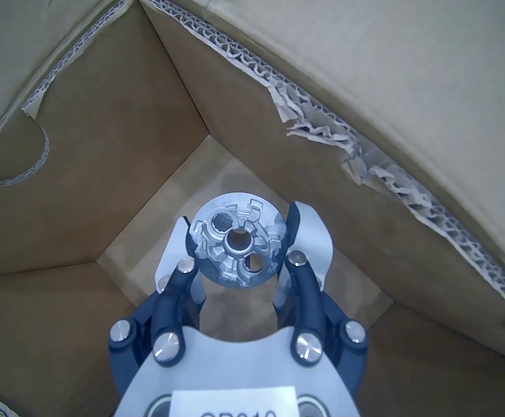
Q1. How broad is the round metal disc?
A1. roughly 0.053m

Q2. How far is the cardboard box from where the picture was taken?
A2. The cardboard box sits about 0.150m away.

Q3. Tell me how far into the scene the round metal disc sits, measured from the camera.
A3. 0.102m.

